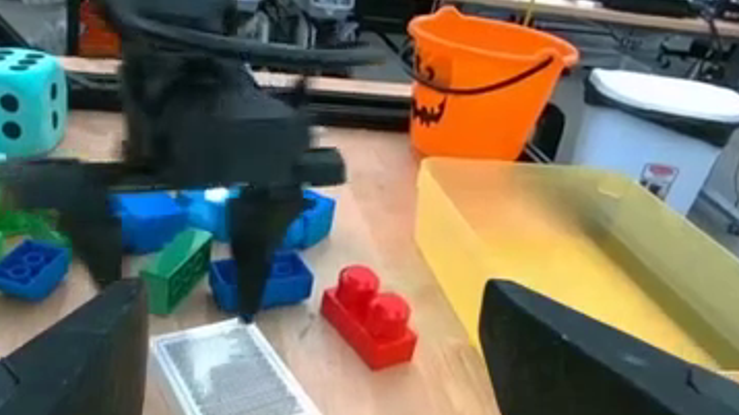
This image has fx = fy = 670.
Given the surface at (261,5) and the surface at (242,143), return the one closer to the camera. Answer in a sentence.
Comparing how far the surface at (261,5) and the surface at (242,143) are from the camera, the nearer is the surface at (242,143).
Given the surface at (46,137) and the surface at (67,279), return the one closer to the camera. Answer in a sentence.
Comparing how far the surface at (46,137) and the surface at (67,279) are from the camera, the nearer is the surface at (67,279).
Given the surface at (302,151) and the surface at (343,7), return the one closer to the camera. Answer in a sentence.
Comparing how far the surface at (302,151) and the surface at (343,7) are from the camera, the nearer is the surface at (302,151).
